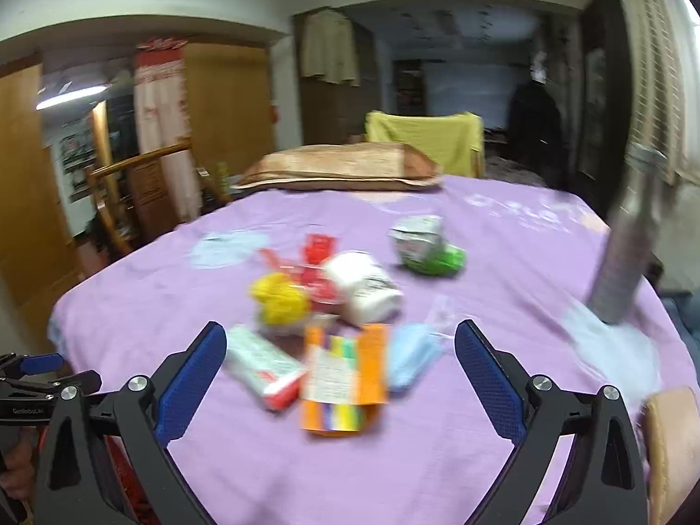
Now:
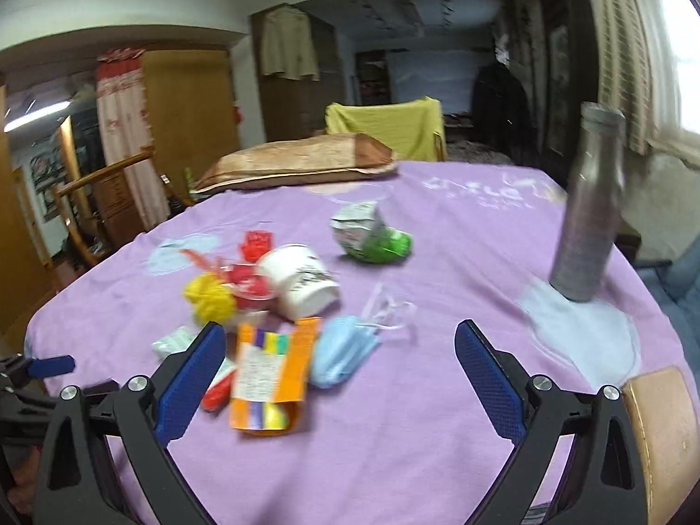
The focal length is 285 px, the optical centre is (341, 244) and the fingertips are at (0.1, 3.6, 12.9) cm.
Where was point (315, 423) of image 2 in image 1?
[384, 425]
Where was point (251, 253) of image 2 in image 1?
[314, 255]
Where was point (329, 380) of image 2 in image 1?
[400, 384]
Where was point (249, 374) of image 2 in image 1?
[318, 376]
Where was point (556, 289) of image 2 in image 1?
[593, 311]
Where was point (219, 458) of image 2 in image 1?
[286, 458]
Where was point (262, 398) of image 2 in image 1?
[331, 400]
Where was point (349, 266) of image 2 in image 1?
[407, 276]
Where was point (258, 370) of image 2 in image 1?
[326, 372]
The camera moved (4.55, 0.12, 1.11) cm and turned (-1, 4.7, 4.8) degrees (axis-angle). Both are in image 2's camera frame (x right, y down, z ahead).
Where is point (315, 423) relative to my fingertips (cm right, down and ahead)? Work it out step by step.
Same point in image 1: (384, 425)
Lens distortion: too large to triangulate
Depth by eye ≈ 17.0 cm
Right of the camera ≈ -1.9 cm
Down from the camera ≈ 12.5 cm
From the fingertips = (right, down, depth) − fingertips = (-1.9, 12.5, 17.0) − (0.1, 3.6, 12.9) = (-2.0, 8.9, 4.1) cm
Between the fingers? no
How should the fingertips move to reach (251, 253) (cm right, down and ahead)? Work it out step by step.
Same point in image 1: (314, 255)
Lens distortion: too large to triangulate
Depth by eye ≈ 31.2 cm
Right of the camera ≈ -10.2 cm
Down from the camera ≈ 1.0 cm
From the fingertips = (right, down, depth) − fingertips = (-10.2, 1.0, 31.2) − (0.1, 3.6, 12.9) = (-10.3, -2.6, 18.3) cm
Between the fingers? no
